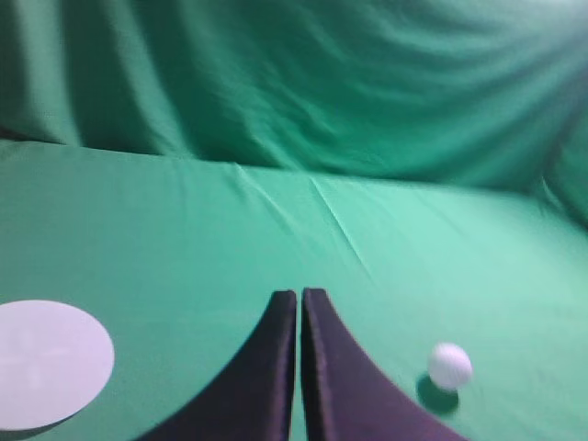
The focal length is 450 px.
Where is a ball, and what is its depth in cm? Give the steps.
Position in the image: (450, 365)
Edges: (430, 378), (466, 354)
Size in pixels = √((466 - 430)² + (378 - 354)²) = 43 px
Physical size ≈ 4.1 cm
Depth = focal length · physical size / size in pixels = 450 · 4.1 / 43 = 42.9 cm
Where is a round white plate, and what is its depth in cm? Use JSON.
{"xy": [56, 348], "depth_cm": 35.9}
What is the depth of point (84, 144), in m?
0.69
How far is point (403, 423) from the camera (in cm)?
6.4
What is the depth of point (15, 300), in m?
0.40
